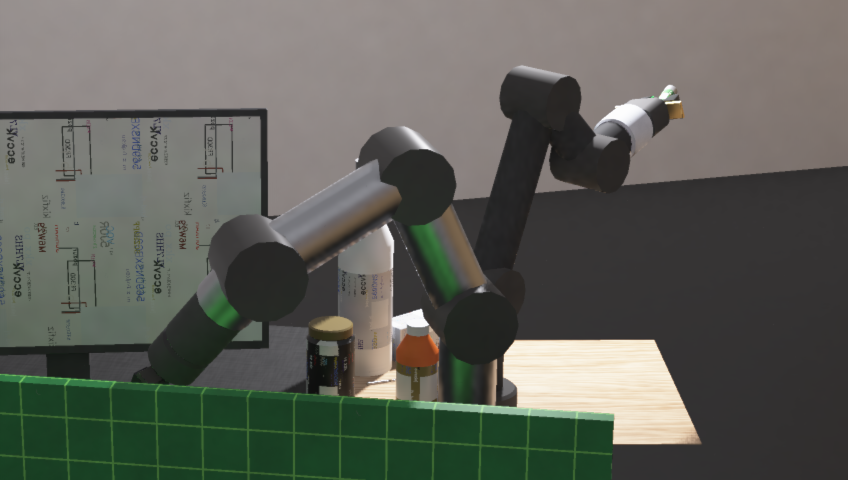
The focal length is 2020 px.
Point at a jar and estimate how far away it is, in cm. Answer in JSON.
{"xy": [330, 357], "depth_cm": 265.4}
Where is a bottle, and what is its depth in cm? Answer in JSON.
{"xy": [417, 364], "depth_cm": 263.6}
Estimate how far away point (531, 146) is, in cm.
261.2
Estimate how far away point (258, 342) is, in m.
2.62
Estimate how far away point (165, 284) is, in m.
2.58
